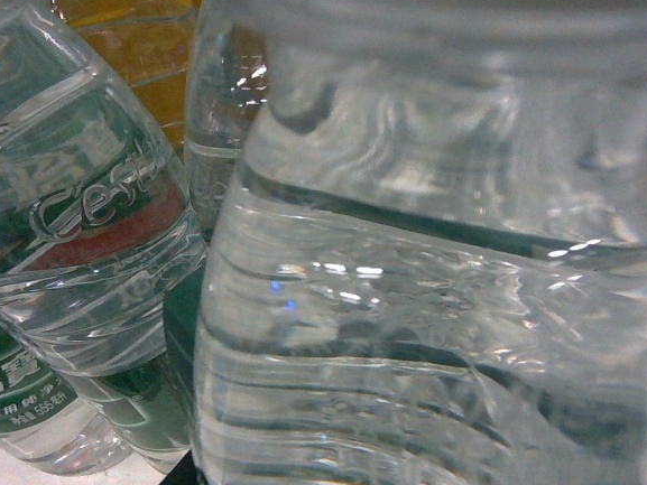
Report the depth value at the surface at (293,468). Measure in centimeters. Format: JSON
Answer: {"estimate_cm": 7.2}
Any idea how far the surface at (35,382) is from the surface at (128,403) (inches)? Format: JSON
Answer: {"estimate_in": 2.0}
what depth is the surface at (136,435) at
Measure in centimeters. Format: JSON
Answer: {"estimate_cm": 15.0}
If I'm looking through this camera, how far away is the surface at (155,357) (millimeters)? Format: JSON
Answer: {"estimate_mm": 127}
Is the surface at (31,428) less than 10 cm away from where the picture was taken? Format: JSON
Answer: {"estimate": false}
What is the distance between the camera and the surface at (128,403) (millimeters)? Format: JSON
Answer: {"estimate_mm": 135}
